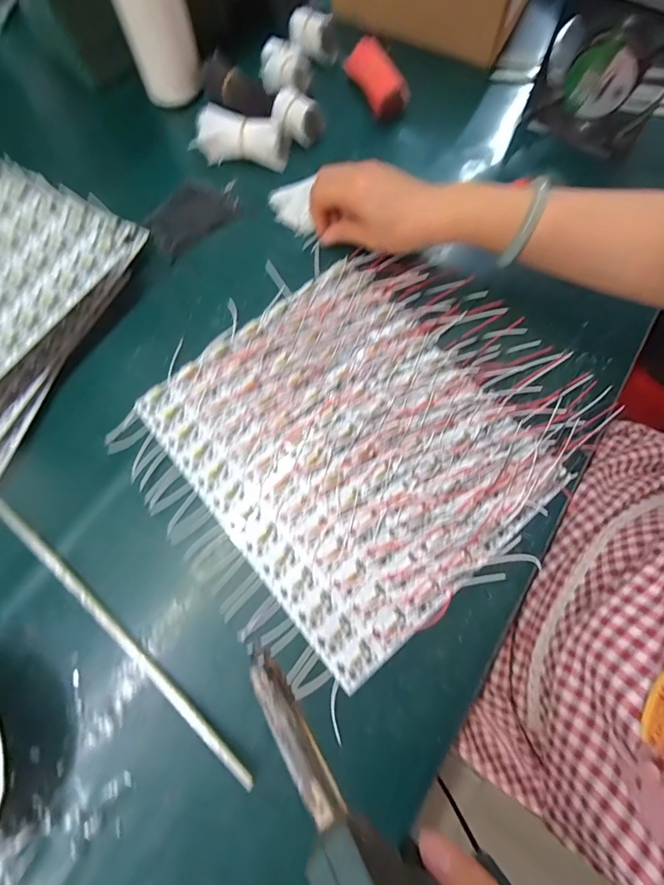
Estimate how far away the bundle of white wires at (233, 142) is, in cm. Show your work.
Endpoints: (195, 130), (289, 154)
Real span: about 10.2 cm
Span in pixels = sqrt((289 - 195)^2 + (154 - 130)^2) = 97 px
Focal length: about 400 px
Depth = focal length * real span / span in pixels = 400 * 10.2 / 97 = 42.1 cm
